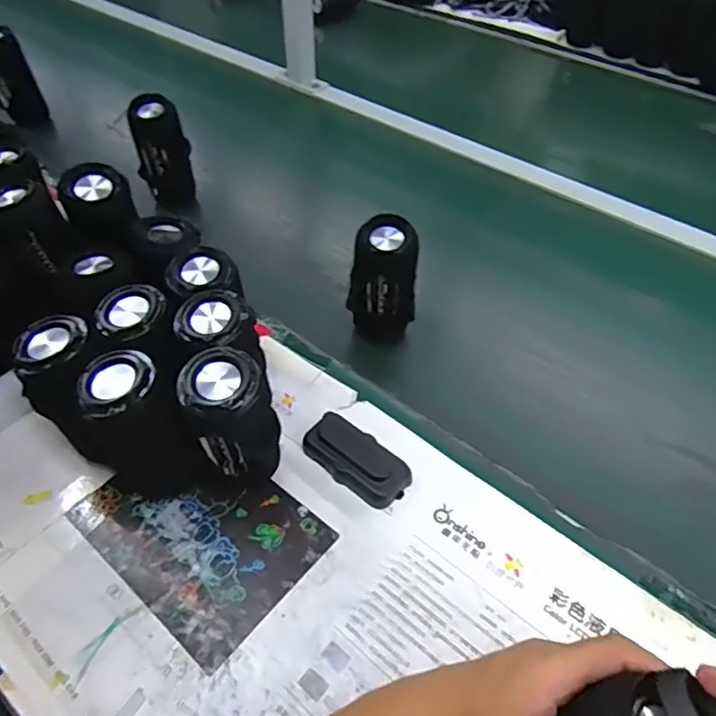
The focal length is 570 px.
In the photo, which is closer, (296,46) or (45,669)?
(45,669)

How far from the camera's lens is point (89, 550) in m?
0.497

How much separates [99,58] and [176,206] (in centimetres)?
40.7

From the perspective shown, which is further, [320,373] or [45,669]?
[320,373]

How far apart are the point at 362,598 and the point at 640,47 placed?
4.340ft

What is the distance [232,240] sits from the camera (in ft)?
4.932

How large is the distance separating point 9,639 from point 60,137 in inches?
36.57

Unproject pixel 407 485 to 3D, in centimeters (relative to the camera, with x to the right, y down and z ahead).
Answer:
(4.7, 11.9, 53.5)

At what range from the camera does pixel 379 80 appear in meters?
1.626

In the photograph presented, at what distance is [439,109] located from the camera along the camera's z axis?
5.663 ft

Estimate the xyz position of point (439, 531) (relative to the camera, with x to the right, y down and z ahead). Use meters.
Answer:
(0.073, 0.154, 0.509)

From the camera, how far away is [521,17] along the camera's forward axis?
143.0 cm

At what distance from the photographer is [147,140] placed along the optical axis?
771mm

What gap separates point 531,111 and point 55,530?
170.6cm

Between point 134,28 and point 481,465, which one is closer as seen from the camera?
point 481,465

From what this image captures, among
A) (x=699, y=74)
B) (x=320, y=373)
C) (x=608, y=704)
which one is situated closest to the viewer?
(x=608, y=704)

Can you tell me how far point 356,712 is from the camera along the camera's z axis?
352 mm

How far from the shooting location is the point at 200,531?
51.0cm

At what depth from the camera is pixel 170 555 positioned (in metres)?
0.494

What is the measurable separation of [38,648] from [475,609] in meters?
0.345

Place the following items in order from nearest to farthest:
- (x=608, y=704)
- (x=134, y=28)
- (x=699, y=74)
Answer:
(x=608, y=704) < (x=134, y=28) < (x=699, y=74)

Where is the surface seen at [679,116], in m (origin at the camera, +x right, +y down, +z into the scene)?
(0.643, -0.482, 1.131)

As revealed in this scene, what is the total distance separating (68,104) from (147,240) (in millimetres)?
722
